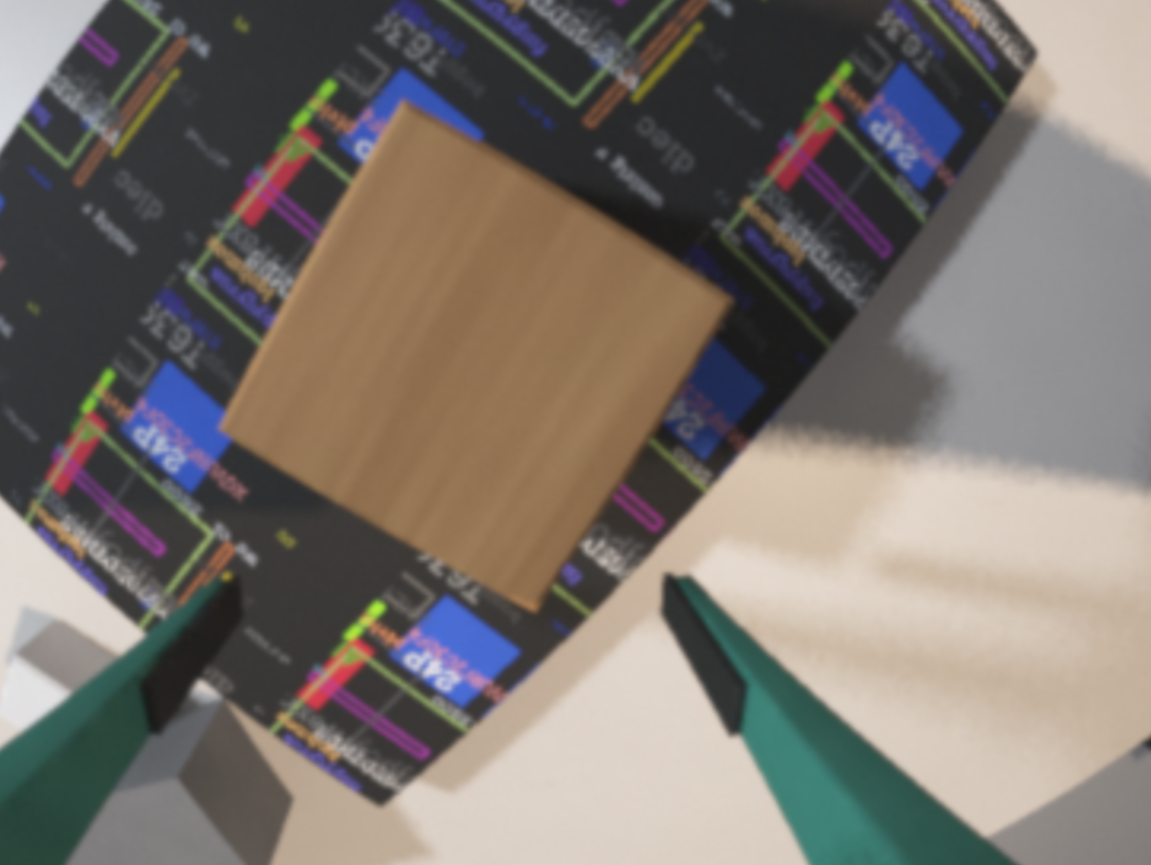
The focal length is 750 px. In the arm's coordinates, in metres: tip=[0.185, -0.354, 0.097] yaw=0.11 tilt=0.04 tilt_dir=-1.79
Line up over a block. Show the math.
Block: at (186, 818)
Going straight down, the gripper lands at: (458, 516)
Error right in the picture ≈ -0.064 m
Error up in the picture ≈ -0.070 m
Picture right, in the arm's axes = (cos(yaw), sin(yaw)) = (cos(0.11), sin(0.11)) = (0.994, 0.110)
Picture up, in the arm's axes = (-sin(yaw), cos(yaw)) = (-0.110, 0.994)
Move = error right × picture right + error up × picture up = -0.064 × (0.994, 0.110) + (-0.070) × (-0.110, 0.994) = (-0.056, -0.077) m
Goal = tip + move = (0.185, -0.354) + (-0.056, -0.077) = (0.129, -0.431) m
Distance to move = √((-0.056)² + (-0.077)²) = 0.095 m
Already lined up (within 0.02 m)? 0.095 ≥ 0.02, so no
